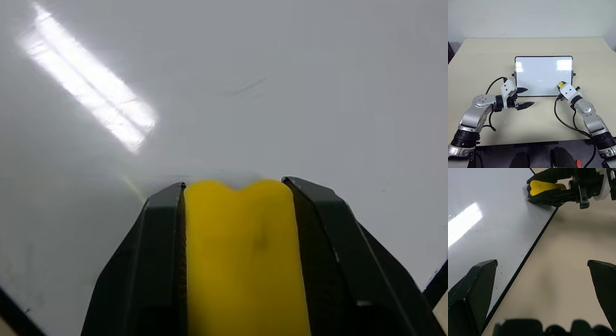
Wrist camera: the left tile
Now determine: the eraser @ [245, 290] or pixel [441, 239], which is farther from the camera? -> pixel [441, 239]
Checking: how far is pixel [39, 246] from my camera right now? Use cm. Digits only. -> 9.3
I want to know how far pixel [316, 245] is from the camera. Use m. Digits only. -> 0.077
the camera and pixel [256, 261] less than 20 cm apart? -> yes
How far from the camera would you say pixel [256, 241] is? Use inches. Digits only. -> 3.4
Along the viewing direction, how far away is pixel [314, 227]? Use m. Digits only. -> 0.078
